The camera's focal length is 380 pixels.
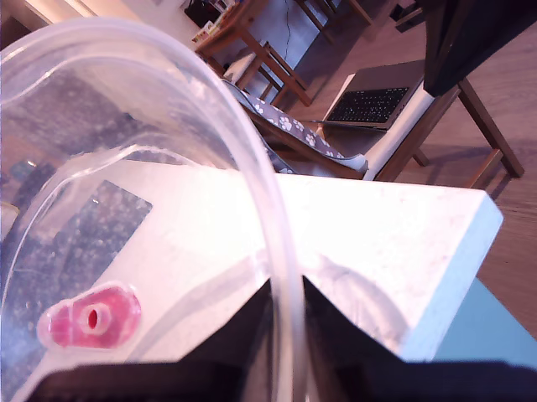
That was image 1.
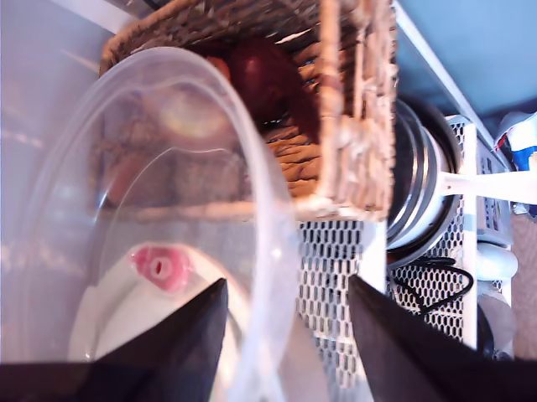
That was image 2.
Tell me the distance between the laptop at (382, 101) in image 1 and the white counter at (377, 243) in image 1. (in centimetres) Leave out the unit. 92.3
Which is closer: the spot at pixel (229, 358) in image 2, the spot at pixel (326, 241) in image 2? spot at pixel (229, 358) in image 2
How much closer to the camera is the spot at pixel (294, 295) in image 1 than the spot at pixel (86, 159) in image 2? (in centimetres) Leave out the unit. 29.4
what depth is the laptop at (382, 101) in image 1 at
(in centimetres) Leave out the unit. 102.0
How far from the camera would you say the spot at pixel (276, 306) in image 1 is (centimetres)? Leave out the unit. 11.2
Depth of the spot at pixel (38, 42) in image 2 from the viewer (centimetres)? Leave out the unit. 39.0
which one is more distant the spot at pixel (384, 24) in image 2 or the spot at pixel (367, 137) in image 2 spot at pixel (384, 24) in image 2
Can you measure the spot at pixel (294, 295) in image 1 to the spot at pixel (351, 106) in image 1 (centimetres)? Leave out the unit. 109.0
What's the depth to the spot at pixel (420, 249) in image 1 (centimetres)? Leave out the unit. 16.1
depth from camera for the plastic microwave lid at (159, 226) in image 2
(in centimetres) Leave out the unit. 30.9
